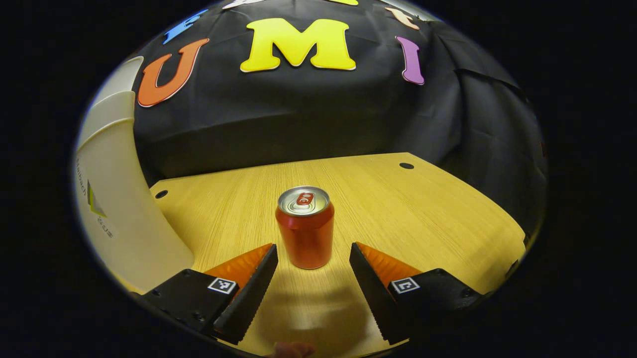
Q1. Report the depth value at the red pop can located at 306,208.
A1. 6.0in

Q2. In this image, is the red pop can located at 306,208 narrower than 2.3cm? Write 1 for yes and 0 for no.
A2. 0

